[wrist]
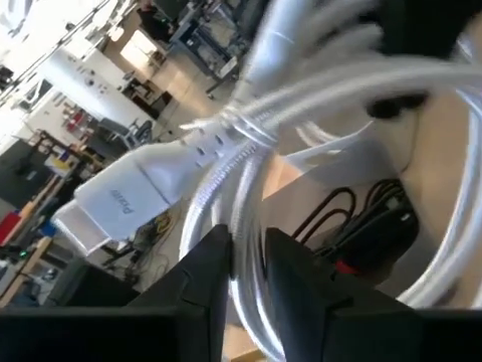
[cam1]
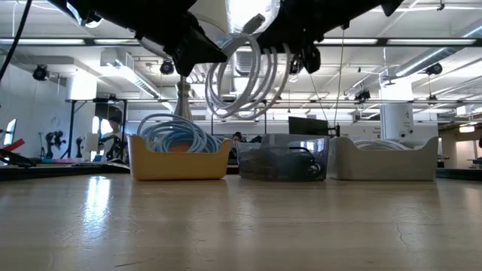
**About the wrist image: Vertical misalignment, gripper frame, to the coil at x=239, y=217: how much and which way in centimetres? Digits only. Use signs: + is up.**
0.9

